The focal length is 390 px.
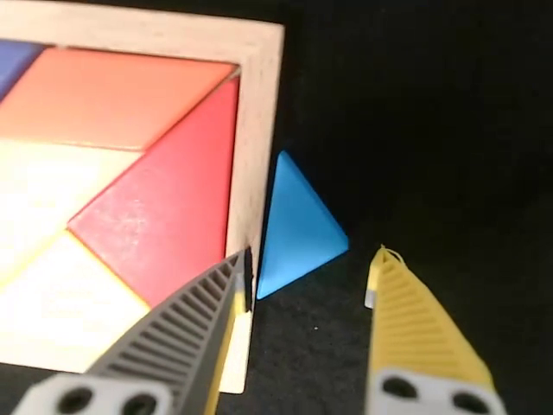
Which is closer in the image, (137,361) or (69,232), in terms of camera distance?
(137,361)

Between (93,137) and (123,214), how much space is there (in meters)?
0.02

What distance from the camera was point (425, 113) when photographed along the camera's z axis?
0.11 metres

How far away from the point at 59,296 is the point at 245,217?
0.245ft

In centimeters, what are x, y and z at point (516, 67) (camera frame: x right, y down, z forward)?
(6.5, -3.6, 10.3)

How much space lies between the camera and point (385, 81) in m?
0.11

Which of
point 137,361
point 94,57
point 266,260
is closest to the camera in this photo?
point 137,361

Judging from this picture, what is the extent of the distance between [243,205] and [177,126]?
0.03m

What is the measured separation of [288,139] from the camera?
0.12 m

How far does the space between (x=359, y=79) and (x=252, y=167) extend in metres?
0.04

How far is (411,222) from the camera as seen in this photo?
122 millimetres

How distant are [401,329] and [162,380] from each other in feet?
0.17

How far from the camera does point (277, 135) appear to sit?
0.377 feet

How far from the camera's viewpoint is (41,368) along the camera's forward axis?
0.16 meters

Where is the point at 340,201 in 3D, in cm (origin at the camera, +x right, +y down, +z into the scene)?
(2.3, 0.0, 12.1)

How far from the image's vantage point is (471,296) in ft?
0.43

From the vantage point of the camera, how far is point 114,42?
0.10 m

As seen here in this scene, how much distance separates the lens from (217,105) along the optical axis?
0.348 feet

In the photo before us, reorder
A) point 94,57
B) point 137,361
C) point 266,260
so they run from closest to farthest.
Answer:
point 137,361
point 94,57
point 266,260

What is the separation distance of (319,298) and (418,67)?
0.258 feet

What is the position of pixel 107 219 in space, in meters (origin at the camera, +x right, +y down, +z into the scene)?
(-0.050, 0.005, 0.123)

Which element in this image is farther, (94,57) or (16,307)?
(16,307)

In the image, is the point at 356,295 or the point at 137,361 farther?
the point at 356,295
